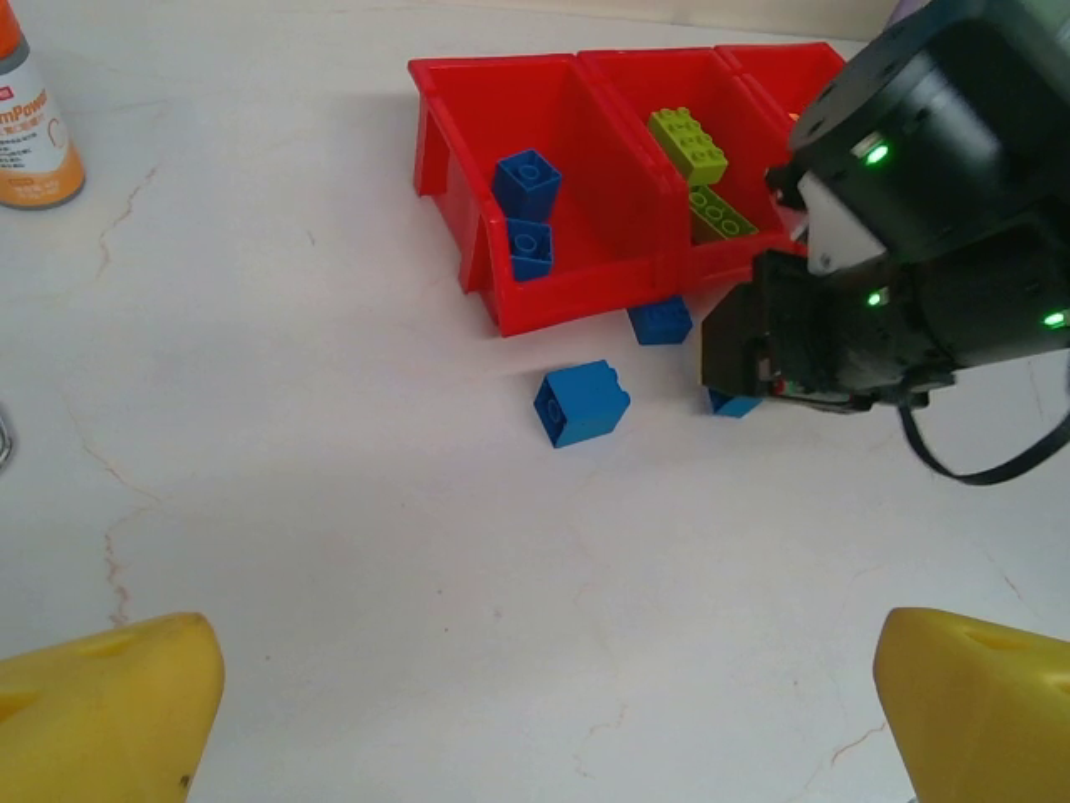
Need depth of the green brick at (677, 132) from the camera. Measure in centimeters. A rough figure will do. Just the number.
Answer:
48
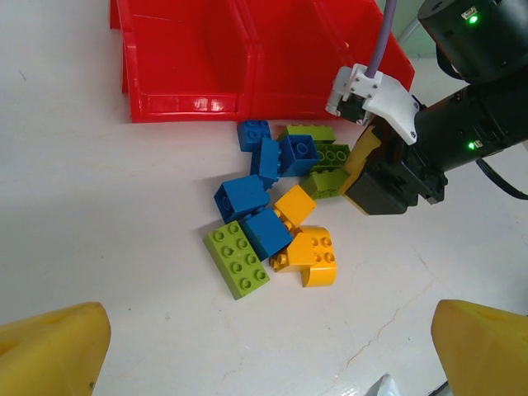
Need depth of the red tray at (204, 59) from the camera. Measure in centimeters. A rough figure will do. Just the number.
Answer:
39
